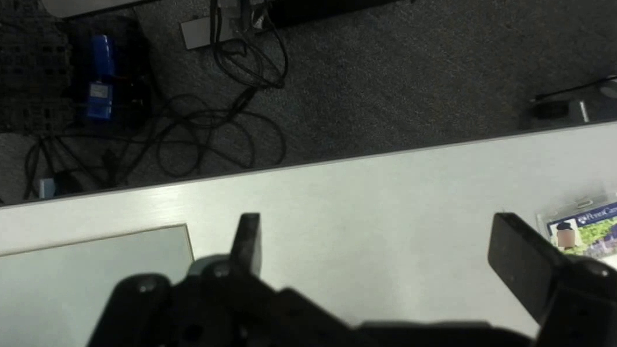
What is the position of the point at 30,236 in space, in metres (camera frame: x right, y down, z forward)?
(-0.302, 0.069, 0.452)

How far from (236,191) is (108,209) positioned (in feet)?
0.457

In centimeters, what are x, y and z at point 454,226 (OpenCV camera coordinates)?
(15.9, 5.8, 47.4)

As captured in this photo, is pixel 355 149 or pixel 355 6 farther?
pixel 355 149

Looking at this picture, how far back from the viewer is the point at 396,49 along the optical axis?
43.09 inches

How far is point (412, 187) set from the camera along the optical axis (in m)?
0.464

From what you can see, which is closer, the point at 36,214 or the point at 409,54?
the point at 36,214

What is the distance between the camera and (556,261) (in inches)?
5.01

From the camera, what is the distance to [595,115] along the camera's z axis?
1.121 meters

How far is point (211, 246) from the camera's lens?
465mm

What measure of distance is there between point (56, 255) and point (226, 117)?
0.725 m

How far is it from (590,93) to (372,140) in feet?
1.820

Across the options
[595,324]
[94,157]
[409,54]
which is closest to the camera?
[595,324]

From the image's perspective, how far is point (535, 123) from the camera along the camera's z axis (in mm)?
1148

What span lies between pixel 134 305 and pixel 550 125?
4.061 ft

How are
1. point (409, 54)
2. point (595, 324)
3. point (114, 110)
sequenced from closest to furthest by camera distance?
1. point (595, 324)
2. point (114, 110)
3. point (409, 54)

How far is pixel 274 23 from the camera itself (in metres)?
1.039

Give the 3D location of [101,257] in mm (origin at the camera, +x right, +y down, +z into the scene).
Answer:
(-226, 92, 457)

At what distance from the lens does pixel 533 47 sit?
1.118 metres

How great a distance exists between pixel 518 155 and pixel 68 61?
734 millimetres

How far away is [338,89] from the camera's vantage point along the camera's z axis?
1109mm

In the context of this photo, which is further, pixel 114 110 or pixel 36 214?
pixel 114 110

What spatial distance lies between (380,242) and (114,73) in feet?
2.683
